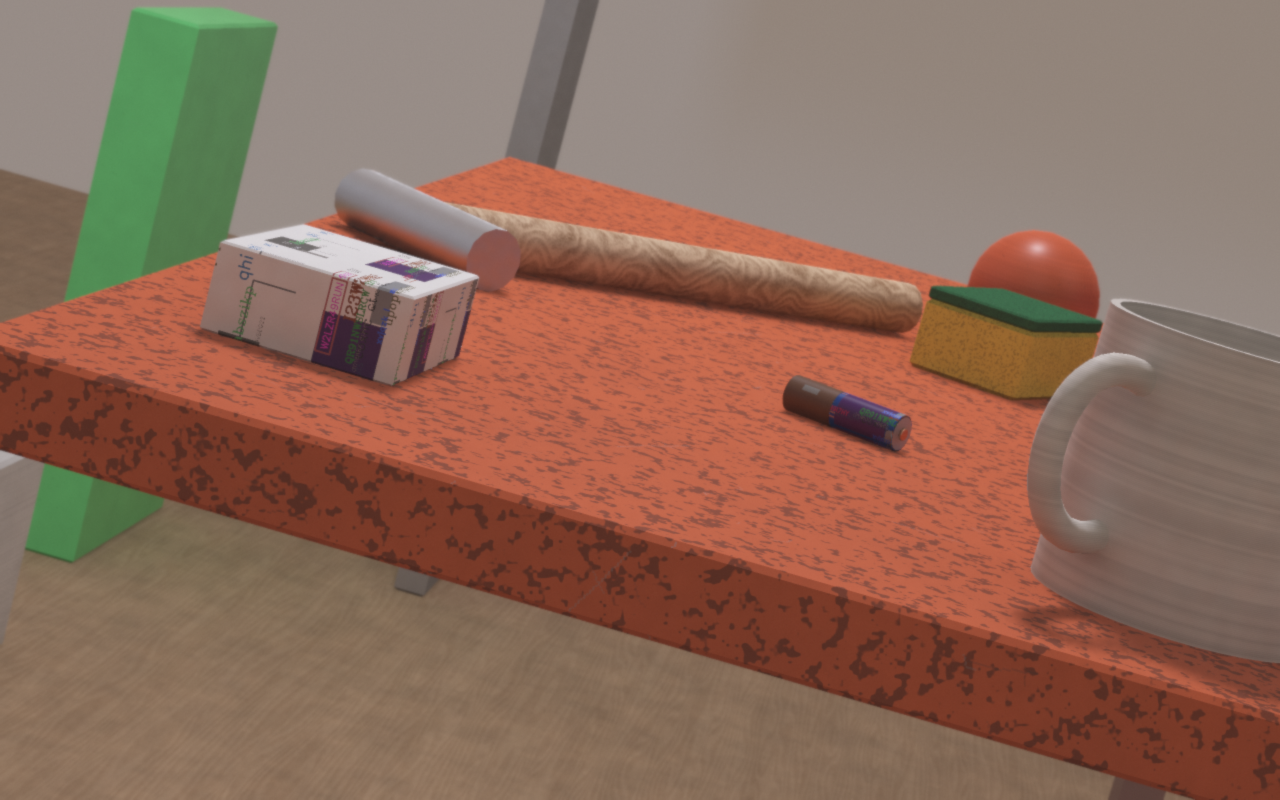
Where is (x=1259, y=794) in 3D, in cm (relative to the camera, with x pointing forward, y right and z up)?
(75.2, 17.2, -10.9)

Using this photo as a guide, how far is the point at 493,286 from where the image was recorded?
112.8cm

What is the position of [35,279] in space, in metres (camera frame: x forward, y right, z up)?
(4.645, -1.036, 0.207)

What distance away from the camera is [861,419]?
100.6cm

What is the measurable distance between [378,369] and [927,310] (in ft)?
1.404

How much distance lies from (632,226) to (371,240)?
0.341 metres

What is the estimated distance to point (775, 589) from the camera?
0.760 m

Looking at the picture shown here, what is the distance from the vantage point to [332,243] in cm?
93.3

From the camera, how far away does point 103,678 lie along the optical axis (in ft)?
8.848

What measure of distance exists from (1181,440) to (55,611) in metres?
2.217

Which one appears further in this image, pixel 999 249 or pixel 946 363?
pixel 999 249

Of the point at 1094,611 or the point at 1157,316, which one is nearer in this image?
the point at 1094,611

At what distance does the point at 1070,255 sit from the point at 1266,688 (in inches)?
23.03

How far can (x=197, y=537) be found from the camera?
3303mm

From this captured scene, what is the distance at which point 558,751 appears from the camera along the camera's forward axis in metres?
2.855

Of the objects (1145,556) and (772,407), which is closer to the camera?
(1145,556)

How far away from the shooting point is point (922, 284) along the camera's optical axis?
63.33 inches
